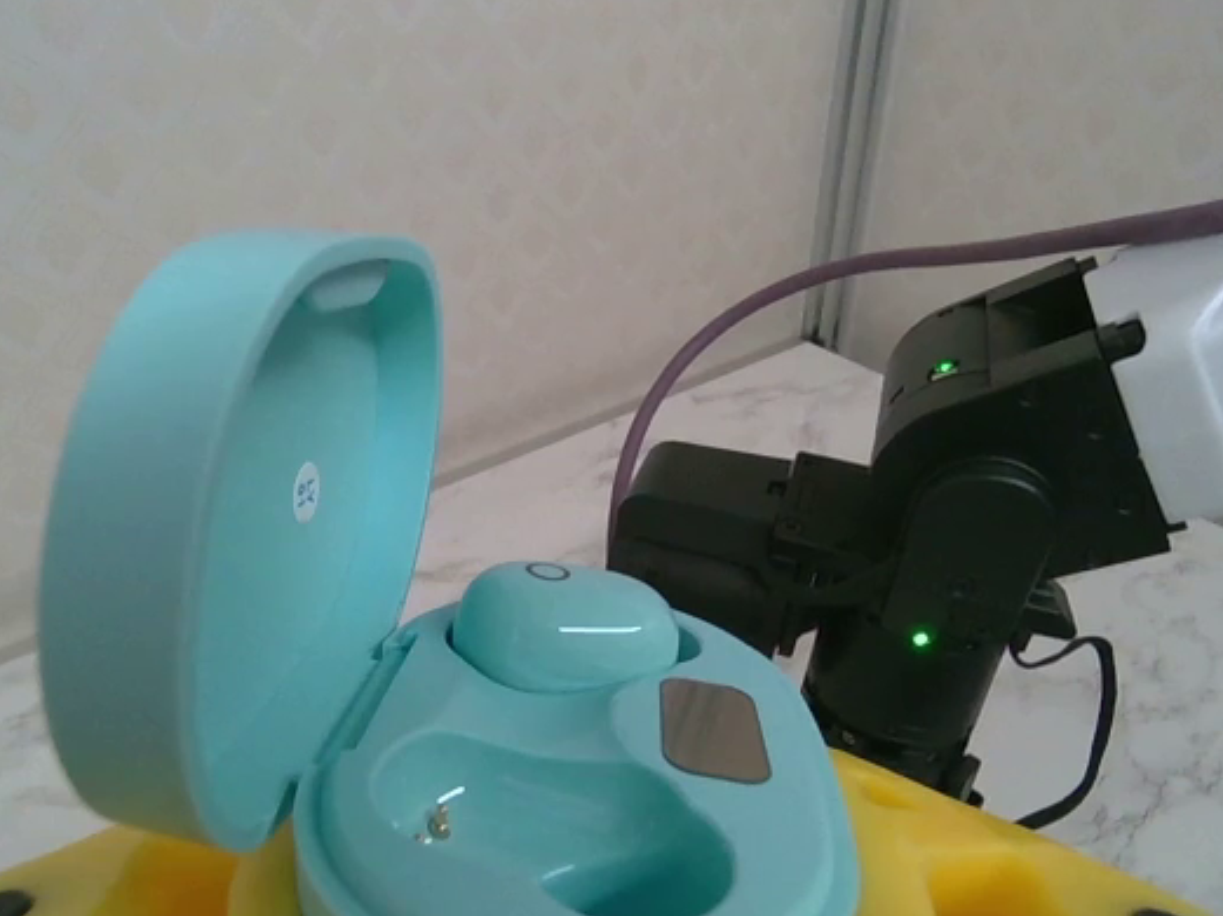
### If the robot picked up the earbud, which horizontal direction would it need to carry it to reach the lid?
Left

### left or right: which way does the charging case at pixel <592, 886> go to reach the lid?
Left

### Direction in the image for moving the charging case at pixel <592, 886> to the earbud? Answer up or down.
Up

